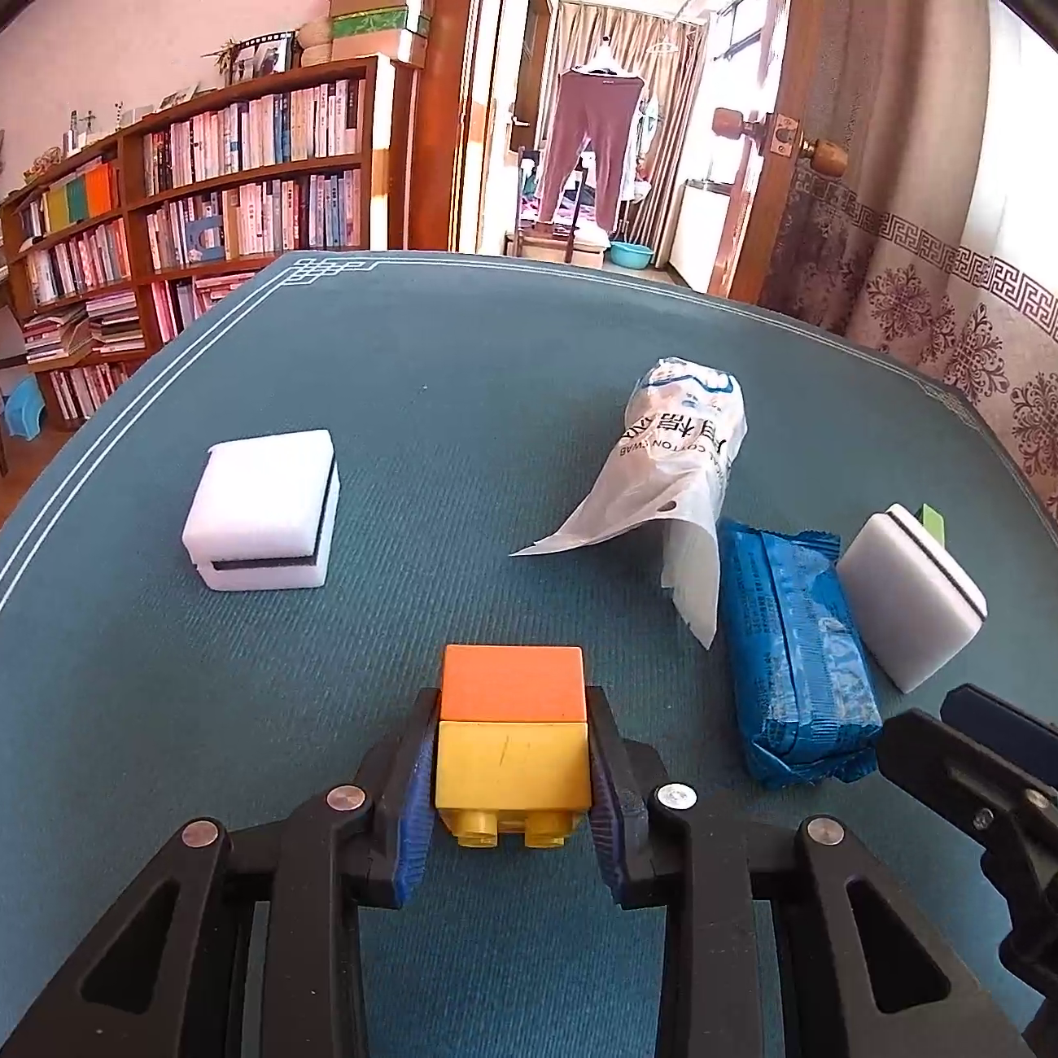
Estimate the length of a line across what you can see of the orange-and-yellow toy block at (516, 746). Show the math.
Actual size ~ 3.0 cm
Edge pixels: (437, 745), (586, 747)
Apparent size = sqrt((586 - 437)**2 + (747 - 745)**2) = 149 px
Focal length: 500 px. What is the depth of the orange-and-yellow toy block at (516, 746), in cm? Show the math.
Depth = focal length * actual size / apparent size = 500 * 3.0 / 149 = 10.1 cm
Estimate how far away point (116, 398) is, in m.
0.218
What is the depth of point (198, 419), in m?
0.209
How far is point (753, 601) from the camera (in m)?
0.142
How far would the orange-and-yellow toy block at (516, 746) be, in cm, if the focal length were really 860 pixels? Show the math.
Depth = focal length * actual size / apparent size = 860 * 3.0 / 149 = 17.3 cm
